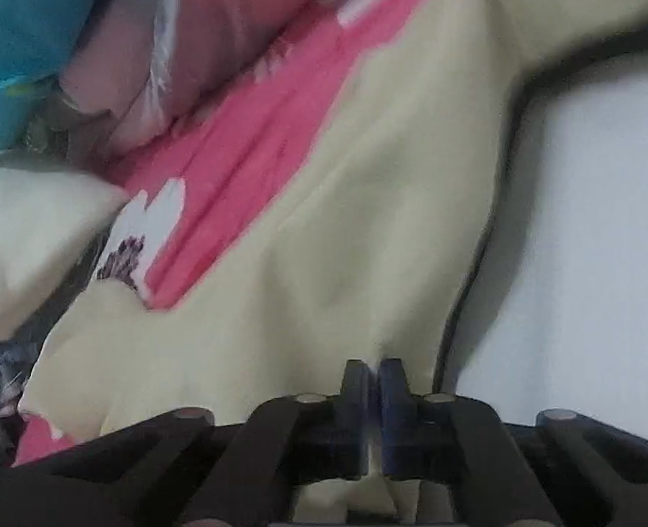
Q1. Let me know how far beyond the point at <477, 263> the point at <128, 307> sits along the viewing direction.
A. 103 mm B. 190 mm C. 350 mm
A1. B. 190 mm

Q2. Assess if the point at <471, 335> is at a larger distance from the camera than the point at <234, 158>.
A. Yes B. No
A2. B. No

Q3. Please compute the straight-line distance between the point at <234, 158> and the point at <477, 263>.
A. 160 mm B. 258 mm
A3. B. 258 mm

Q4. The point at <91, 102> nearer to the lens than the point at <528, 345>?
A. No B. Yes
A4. A. No

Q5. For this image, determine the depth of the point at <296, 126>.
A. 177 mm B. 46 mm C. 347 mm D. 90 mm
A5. C. 347 mm

